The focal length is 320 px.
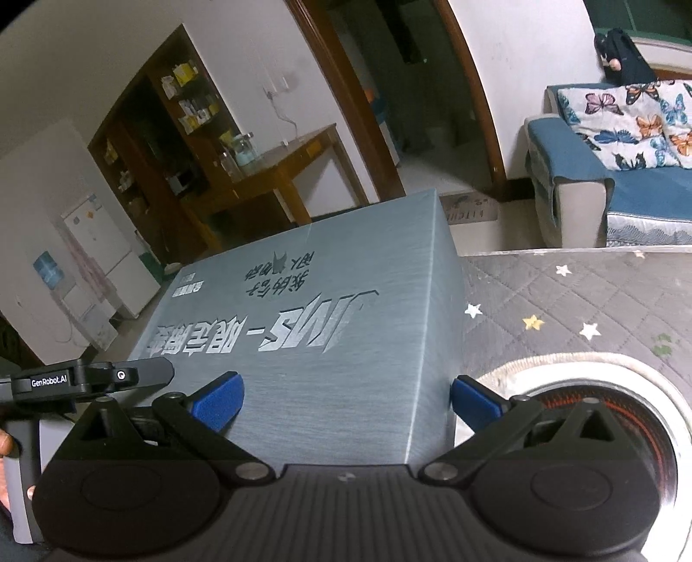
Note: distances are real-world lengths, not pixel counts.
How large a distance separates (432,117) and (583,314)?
3.519m

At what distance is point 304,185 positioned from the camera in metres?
2.293

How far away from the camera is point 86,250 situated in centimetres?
249.0

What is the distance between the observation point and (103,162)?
2.906 m

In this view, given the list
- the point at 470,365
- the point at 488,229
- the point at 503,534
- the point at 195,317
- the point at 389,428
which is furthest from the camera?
the point at 488,229

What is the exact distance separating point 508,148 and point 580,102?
586 mm

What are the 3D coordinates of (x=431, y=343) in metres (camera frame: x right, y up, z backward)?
(0.034, -0.019, -0.120)

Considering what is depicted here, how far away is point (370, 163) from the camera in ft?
6.648

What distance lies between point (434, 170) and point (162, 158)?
10.362 feet

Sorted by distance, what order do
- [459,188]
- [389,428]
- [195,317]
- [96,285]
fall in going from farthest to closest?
[96,285], [459,188], [195,317], [389,428]

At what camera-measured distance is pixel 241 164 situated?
195.8cm

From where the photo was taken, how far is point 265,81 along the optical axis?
1.778 m

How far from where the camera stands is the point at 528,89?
4.228 feet

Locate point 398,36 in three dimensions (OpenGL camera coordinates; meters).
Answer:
(0.608, 2.911, -2.705)

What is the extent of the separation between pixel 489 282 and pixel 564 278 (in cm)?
11.2

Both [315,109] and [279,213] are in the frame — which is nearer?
[315,109]

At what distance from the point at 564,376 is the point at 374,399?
280 mm

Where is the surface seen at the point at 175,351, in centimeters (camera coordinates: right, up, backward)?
(-11.2, -3.8, -19.0)

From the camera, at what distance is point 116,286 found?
2.808 meters

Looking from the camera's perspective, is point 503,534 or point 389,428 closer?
point 503,534

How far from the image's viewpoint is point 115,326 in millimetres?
3142

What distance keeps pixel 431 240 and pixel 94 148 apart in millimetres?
4503

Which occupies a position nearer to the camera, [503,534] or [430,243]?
[503,534]
